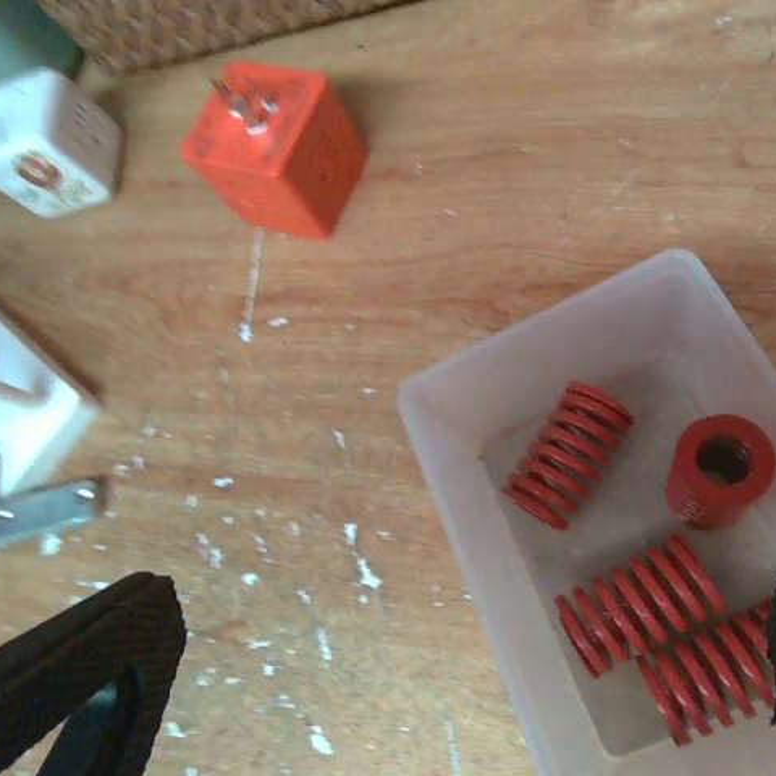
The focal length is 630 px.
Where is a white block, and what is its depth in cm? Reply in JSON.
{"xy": [44, 144], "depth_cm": 34.5}
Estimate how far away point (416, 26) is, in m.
0.37
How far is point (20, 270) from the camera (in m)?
0.39
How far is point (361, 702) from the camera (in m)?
0.25
